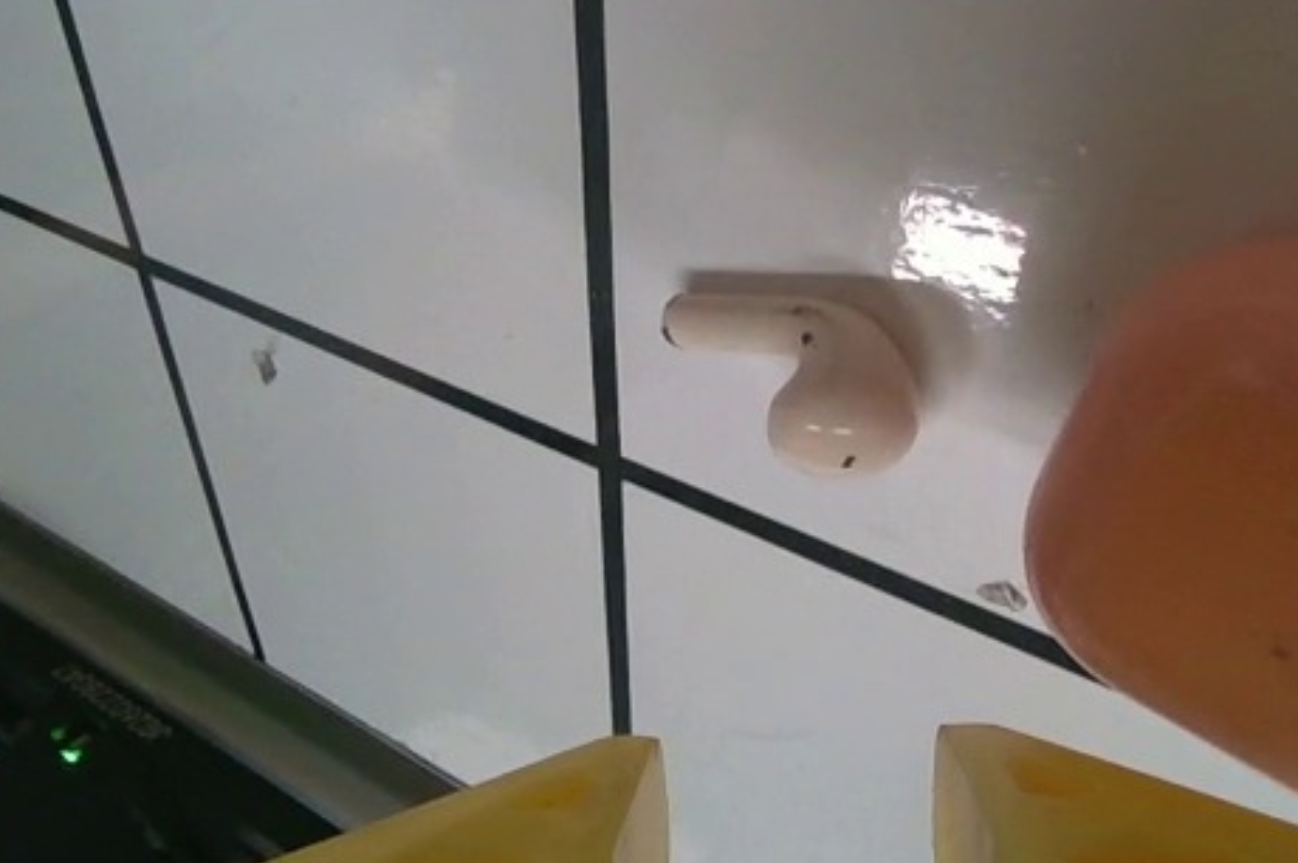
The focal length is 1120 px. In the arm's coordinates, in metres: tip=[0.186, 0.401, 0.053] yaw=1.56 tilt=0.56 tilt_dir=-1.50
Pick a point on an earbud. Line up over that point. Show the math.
Earbud: at (816, 376)
Spot straight below the gripper: (985, 538)
Gap right in the image: about -0.017 m
Gap up in the image: about 0.019 m
Image right, in the arm's axes = (cos(yaw), sin(yaw)) = (cos(1.56), sin(1.56)) = (0.011, 1.000)
Image up, in the arm's axes = (-sin(yaw), cos(yaw)) = (-1.000, 0.011)
Move = gap right * image right + gap up * image up = -0.017 * (0.011, 1.000) + 0.019 * (-1.000, 0.011) = (-0.019, -0.017) m
Goal = tip + move = (0.186, 0.401) + (-0.019, -0.017) = (0.167, 0.384) m
Distance to move = sqrt((-0.019)^2 + (-0.017)^2) = 0.025 m
Lined up before moving (within 0.02 m)? 0.025 >= 0.02, so no
